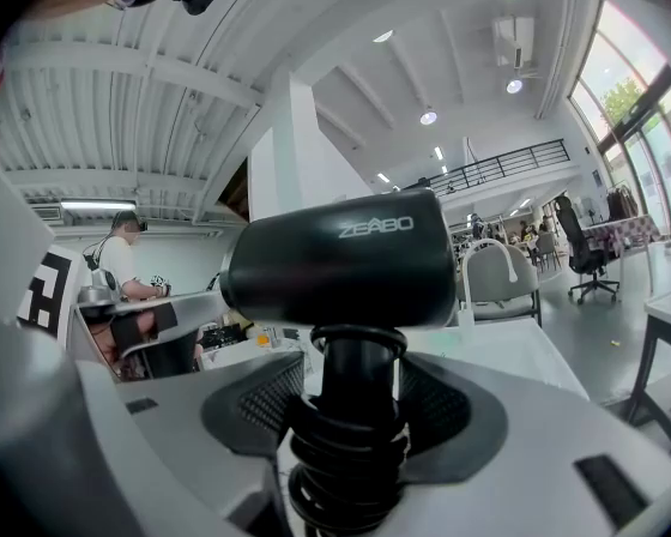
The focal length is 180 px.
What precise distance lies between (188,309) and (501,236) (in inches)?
233.11

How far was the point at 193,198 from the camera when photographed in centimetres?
252.6

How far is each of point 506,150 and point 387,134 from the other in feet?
12.10

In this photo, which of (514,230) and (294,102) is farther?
(514,230)

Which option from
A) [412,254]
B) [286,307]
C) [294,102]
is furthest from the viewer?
[294,102]

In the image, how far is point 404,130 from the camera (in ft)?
14.80

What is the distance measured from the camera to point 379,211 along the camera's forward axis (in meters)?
0.09

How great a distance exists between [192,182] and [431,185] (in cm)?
606.8

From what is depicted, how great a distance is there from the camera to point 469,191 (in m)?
4.21

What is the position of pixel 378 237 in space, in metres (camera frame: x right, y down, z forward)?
(0.021, -0.015, 0.087)

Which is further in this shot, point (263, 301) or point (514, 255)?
point (514, 255)

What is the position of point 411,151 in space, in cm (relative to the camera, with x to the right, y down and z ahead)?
(233.5, -368.4, 475.7)

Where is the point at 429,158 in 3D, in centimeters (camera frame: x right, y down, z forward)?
(291.6, -347.5, 470.2)

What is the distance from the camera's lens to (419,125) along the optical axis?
4.21 metres

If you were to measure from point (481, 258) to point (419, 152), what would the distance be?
563.6cm

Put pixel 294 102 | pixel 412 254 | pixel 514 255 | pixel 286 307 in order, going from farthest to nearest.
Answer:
1. pixel 294 102
2. pixel 514 255
3. pixel 286 307
4. pixel 412 254

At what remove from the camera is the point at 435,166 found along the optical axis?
4721 mm

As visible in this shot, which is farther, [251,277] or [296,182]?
[296,182]

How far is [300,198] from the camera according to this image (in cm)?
84.6

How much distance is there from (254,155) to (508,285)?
2338 millimetres

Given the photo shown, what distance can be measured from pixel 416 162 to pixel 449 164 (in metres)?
1.08

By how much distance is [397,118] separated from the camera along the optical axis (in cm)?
437.1

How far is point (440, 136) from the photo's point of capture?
13.459ft
